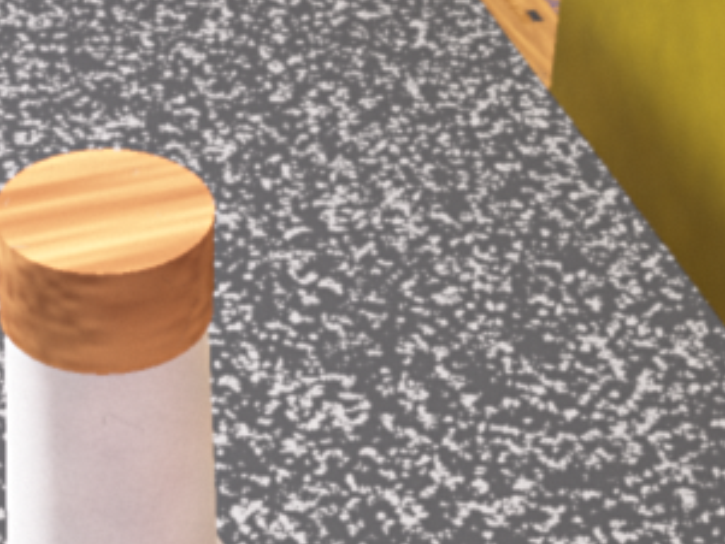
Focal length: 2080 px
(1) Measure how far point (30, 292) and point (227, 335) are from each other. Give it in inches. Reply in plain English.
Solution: Looks like 18.7 inches.
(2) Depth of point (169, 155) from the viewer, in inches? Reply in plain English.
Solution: Point (169, 155) sits about 33.3 inches away.
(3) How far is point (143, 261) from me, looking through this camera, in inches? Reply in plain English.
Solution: That's 10.8 inches.
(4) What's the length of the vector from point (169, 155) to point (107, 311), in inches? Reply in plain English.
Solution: My estimate is 22.6 inches.
